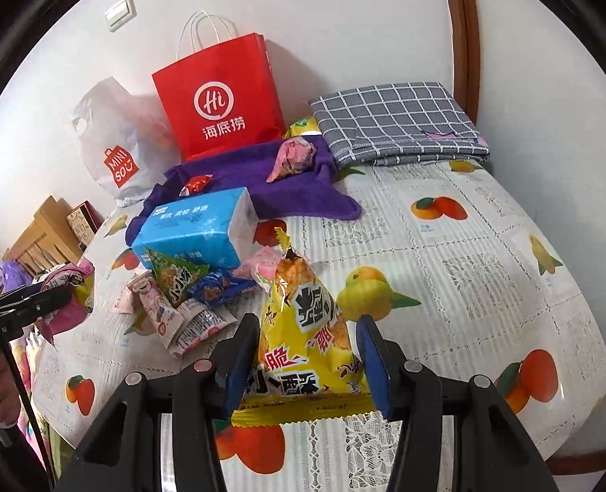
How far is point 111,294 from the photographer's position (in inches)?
11.14

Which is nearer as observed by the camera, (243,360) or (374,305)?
(243,360)

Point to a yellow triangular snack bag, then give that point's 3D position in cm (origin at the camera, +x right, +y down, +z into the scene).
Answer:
(303, 305), at (0.0, 2.3, 9.1)

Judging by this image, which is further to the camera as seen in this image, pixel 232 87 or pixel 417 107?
pixel 417 107

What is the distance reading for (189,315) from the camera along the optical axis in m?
0.207

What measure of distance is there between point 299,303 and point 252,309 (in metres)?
0.151

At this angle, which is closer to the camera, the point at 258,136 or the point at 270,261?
the point at 270,261

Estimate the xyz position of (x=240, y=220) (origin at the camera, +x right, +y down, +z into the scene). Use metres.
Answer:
(-0.071, -0.029, 0.267)

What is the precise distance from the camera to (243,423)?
0.086 metres

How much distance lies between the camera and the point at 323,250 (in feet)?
0.882

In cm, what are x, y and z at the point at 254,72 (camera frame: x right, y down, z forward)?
(-9.1, -32.2, 35.8)

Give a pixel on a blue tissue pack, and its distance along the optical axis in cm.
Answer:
(193, 227), 24.7 cm

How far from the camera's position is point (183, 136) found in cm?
44.2

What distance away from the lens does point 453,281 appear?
20.3 centimetres

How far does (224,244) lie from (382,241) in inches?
6.73

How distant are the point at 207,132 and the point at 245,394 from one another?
0.497m

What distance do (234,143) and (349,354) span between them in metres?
0.479

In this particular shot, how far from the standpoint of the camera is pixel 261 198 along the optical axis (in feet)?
1.010

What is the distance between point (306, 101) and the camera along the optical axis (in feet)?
1.621
